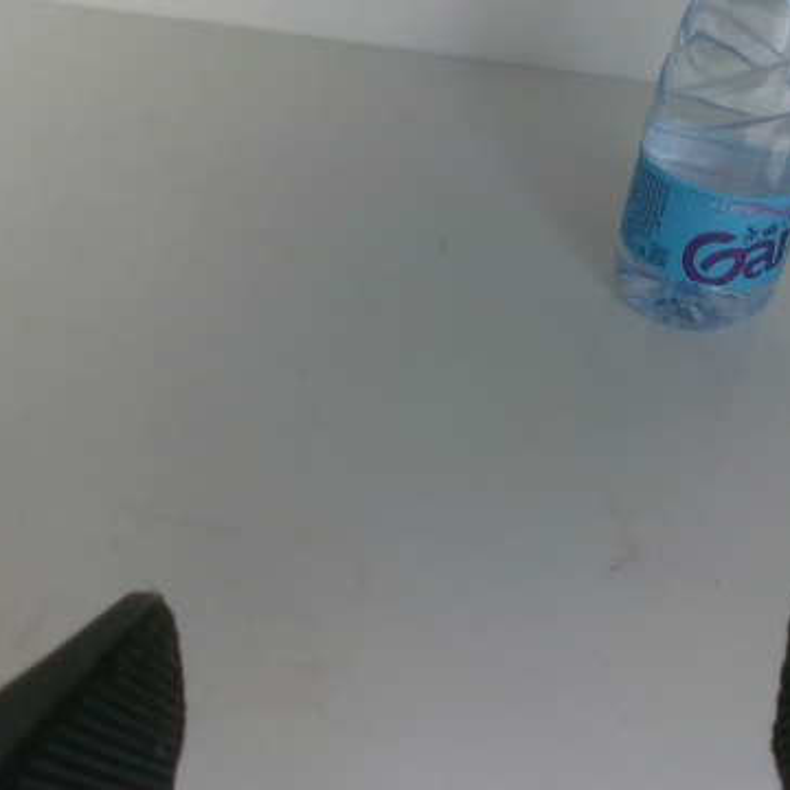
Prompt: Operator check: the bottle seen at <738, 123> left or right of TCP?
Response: The answer is right.

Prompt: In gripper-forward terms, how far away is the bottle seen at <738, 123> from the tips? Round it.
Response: 26 cm along the approach axis.

